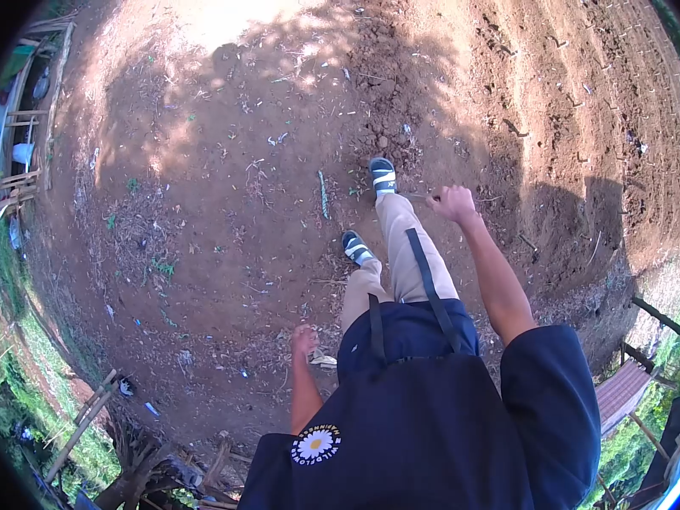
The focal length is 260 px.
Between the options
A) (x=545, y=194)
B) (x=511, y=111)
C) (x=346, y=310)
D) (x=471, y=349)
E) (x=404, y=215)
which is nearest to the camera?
(x=471, y=349)

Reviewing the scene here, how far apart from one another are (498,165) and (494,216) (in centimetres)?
29.4

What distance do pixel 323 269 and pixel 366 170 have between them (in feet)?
1.954

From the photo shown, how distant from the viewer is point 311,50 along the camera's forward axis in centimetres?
111.7

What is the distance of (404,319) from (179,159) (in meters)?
1.421

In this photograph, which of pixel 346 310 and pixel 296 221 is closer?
pixel 346 310

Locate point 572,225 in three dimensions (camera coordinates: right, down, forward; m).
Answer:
(1.485, -0.197, 1.170)

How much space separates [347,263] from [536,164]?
1.355m

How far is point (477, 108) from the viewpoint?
1151mm

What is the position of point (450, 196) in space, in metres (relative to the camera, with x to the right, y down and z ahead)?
(0.244, -0.132, 0.534)

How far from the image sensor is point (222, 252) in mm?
1378

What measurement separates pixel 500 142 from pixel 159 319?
2545 millimetres

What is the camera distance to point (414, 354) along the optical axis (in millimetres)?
443

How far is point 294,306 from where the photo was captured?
1.554 metres

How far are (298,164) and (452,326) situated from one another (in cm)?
110.7

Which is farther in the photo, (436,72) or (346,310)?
(436,72)

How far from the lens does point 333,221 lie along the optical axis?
138.9 cm

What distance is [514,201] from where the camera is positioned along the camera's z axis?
114.6cm

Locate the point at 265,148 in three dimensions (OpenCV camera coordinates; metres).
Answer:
(-0.394, -0.555, 1.248)

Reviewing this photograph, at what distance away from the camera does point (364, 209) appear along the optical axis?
4.351 ft

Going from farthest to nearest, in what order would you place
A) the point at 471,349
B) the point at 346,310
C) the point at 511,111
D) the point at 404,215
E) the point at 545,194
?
the point at 545,194, the point at 511,111, the point at 346,310, the point at 404,215, the point at 471,349

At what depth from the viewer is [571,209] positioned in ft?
3.762
